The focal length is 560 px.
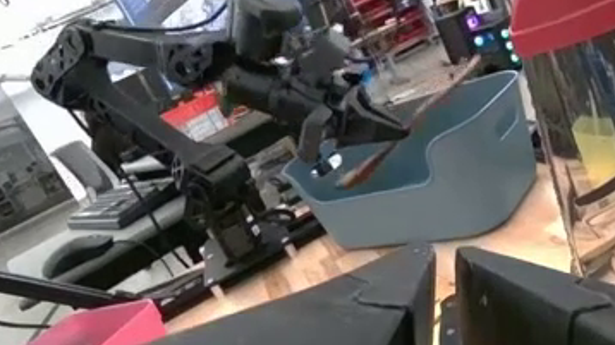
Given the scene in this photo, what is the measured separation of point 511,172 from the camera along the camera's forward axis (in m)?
0.537

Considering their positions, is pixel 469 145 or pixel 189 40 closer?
pixel 469 145

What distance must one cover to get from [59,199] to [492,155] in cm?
542.9

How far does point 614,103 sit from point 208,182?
533mm

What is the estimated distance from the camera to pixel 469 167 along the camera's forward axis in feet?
1.680

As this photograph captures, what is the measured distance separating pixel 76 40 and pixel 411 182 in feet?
1.534

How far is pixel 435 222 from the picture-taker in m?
0.549

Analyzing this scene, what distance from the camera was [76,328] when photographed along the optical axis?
0.715 metres

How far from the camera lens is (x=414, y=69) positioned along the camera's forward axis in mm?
5221

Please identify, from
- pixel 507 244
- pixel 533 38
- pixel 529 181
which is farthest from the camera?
pixel 529 181

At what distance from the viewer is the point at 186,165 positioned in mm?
731

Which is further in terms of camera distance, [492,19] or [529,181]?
[492,19]

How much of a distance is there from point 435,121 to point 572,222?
392 mm

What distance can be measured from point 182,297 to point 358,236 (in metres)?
0.266

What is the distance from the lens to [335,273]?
0.631 meters

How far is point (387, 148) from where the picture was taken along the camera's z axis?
2.353 feet

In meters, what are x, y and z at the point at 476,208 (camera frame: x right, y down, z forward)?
(0.165, 0.035, 0.524)

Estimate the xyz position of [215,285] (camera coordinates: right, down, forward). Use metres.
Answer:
(-0.114, 0.145, 0.741)

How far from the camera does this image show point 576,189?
30.5 cm

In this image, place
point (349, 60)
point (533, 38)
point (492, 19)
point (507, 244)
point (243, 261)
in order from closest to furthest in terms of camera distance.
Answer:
1. point (533, 38)
2. point (507, 244)
3. point (349, 60)
4. point (243, 261)
5. point (492, 19)

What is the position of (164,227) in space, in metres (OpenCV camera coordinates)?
(-0.247, 0.097, 1.036)

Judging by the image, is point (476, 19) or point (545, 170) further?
point (476, 19)

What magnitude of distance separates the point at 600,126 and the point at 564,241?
0.674ft
